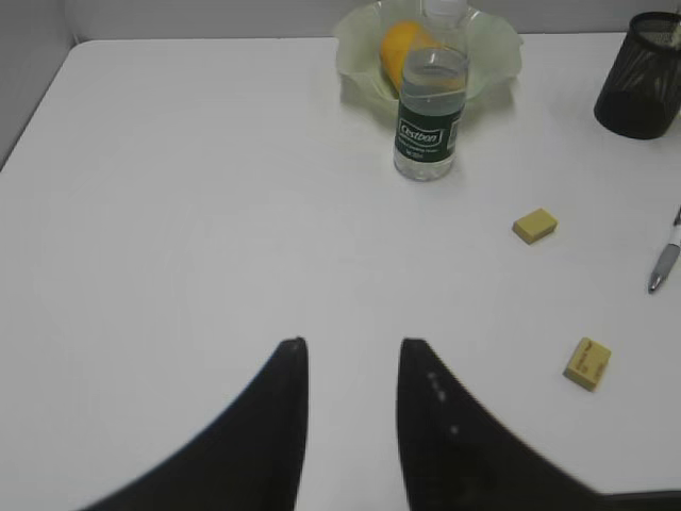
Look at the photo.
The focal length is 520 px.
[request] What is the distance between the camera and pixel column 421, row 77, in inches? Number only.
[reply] 17.2
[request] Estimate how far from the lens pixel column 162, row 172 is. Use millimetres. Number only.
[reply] 511
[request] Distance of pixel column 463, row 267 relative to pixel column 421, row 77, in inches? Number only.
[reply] 6.4
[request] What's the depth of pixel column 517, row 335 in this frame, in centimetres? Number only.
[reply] 39.5
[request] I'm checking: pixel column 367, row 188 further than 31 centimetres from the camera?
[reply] yep
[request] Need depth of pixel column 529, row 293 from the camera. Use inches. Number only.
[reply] 16.5
